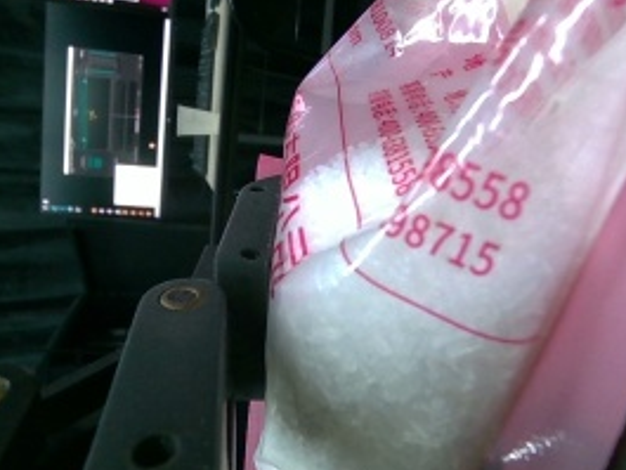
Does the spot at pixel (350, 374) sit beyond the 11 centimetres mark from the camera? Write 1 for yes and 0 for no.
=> 0
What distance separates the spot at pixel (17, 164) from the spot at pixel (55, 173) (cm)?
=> Roughly 33.9 centimetres.
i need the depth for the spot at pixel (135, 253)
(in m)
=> I'd estimate 2.076 metres.
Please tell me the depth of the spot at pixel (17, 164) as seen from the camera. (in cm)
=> Approximately 214.0 centimetres.
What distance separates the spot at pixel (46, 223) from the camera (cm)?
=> Maybe 219.5 centimetres.
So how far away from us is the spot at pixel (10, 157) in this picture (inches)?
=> It's about 83.9 inches away.
